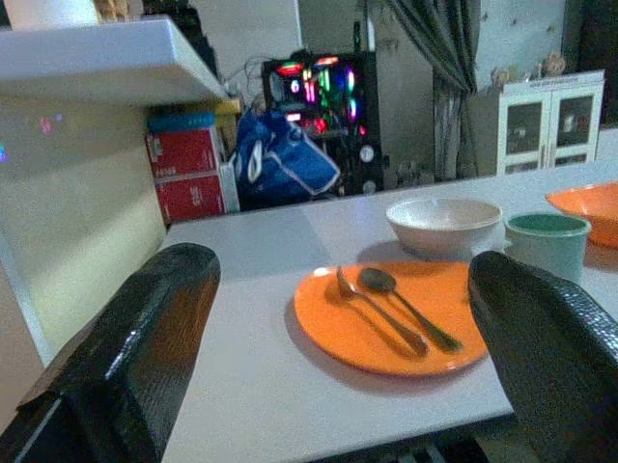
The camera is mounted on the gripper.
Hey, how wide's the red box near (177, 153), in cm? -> 9.1 centimetres.
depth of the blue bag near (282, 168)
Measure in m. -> 0.962 metres.
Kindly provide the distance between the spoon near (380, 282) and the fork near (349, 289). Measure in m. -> 0.043 metres.
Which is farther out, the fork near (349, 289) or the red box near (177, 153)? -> The red box.
